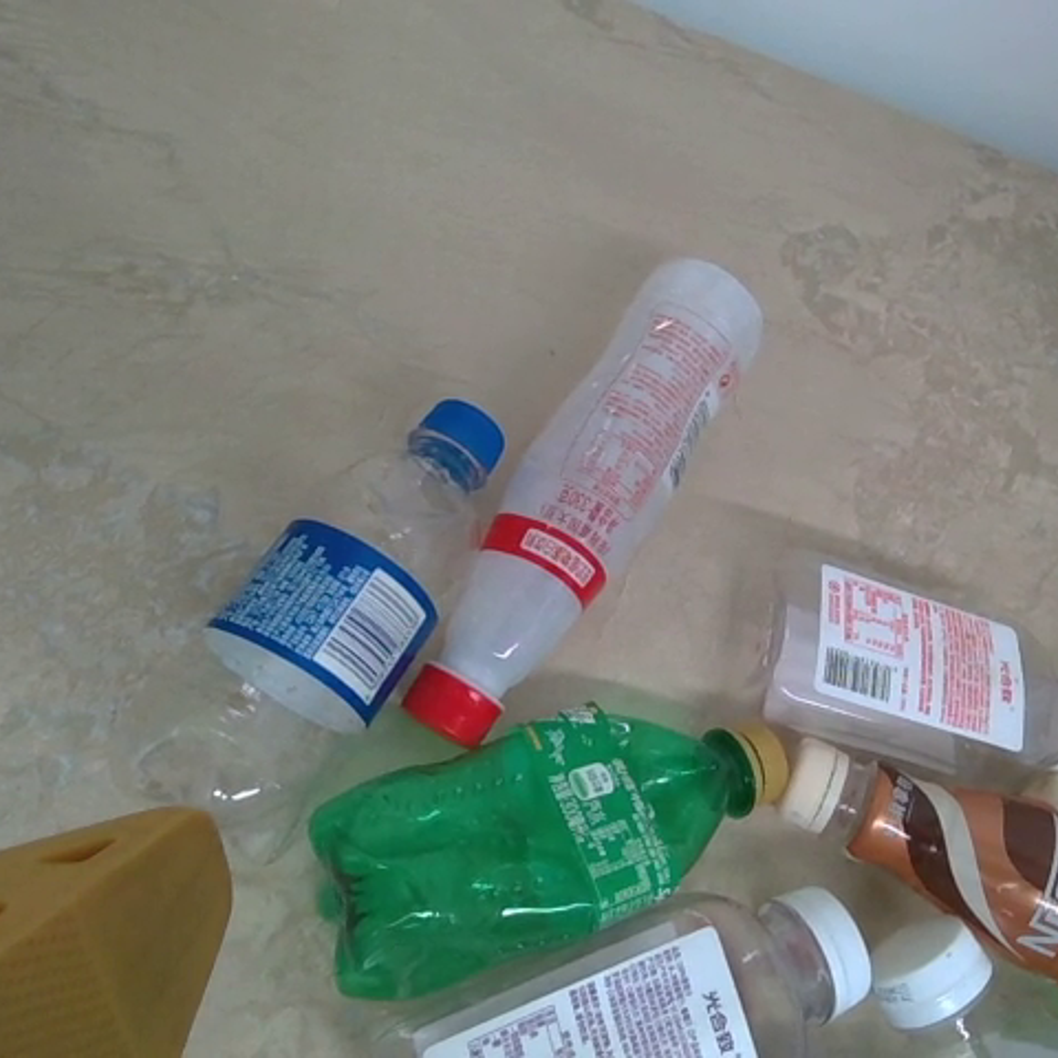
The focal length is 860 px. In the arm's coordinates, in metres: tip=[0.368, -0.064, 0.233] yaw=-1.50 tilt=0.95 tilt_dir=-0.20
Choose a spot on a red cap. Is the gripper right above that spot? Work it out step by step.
Red cap: pixel (457, 710)
Going straight down, the gripper lands at: (424, 891)
Offset right in the image: about 0.007 m
Offset up in the image: about 0.055 m
Image right, in the arm's axes = (cos(yaw), sin(yaw)) = (cos(-1.50), sin(-1.50)) = (0.071, -0.997)
Image up, in the arm's axes = (-sin(yaw), cos(yaw)) = (0.997, 0.071)
Move = offset right * image right + offset up * image up = 0.007 * (0.071, -0.997) + 0.055 * (0.997, 0.071) = (0.055, -0.003) m
Goal = tip + move = (0.368, -0.064) + (0.055, -0.003) = (0.423, -0.067) m
Length of the move = sqrt(0.055^2 + (-0.003)^2) = 0.055 m
Lined up (within 0.02 m)? 0.055 >= 0.02, so no
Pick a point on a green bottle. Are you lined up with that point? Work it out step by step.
Green bottle: pixel (497, 854)
Going straight down, the gripper lands at: (424, 891)
Offset right in the image: about 0.021 m
Offset up in the image: about 0.011 m
Image right, in the arm's axes = (cos(yaw), sin(yaw)) = (cos(-1.50), sin(-1.50)) = (0.071, -0.997)
Image up, in the arm's axes = (-sin(yaw), cos(yaw)) = (0.997, 0.071)
Move = offset right * image right + offset up * image up = 0.021 * (0.071, -0.997) + 0.011 * (0.997, 0.071) = (0.012, -0.020) m
Goal = tip + move = (0.368, -0.064) + (0.012, -0.020) = (0.380, -0.084) m
Length of the move = sqrt(0.012^2 + (-0.020)^2) = 0.023 m
Lined up (within 0.02 m)? 0.023 >= 0.02, so no
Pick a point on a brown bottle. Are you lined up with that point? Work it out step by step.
Brown bottle: pixel (990, 858)
Going straight down, the gripper lands at: (424, 891)
Offset right in the image: about 0.188 m
Offset up in the image: about 0.014 m
Image right, in the arm's axes = (cos(yaw), sin(yaw)) = (cos(-1.50), sin(-1.50)) = (0.071, -0.997)
Image up, in the arm's axes = (-sin(yaw), cos(yaw)) = (0.997, 0.071)
Move = offset right * image right + offset up * image up = 0.188 * (0.071, -0.997) + 0.014 * (0.997, 0.071) = (0.027, -0.186) m
Goal = tip + move = (0.368, -0.064) + (0.027, -0.186) = (0.395, -0.250) m
Length of the move = sqrt(0.027^2 + (-0.186)^2) = 0.188 m
Lined up (within 0.02 m)? 0.188 >= 0.02, so no
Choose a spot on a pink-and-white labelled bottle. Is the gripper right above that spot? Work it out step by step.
Pink-and-white labelled bottle: pixel (598, 474)
Going straight down, the gripper lands at: (424, 891)
Offset right in the image: about 0.043 m
Offset up in the image: about 0.133 m
Image right, in the arm's axes = (cos(yaw), sin(yaw)) = (cos(-1.50), sin(-1.50)) = (0.071, -0.997)
Image up, in the arm's axes = (-sin(yaw), cos(yaw)) = (0.997, 0.071)
Move = offset right * image right + offset up * image up = 0.043 * (0.071, -0.997) + 0.133 * (0.997, 0.071) = (0.136, -0.033) m
Goal = tip + move = (0.368, -0.064) + (0.136, -0.033) = (0.504, -0.097) m
Length of the move = sqrt(0.136^2 + (-0.033)^2) = 0.140 m
Lined up (within 0.02 m)? 0.140 >= 0.02, so no
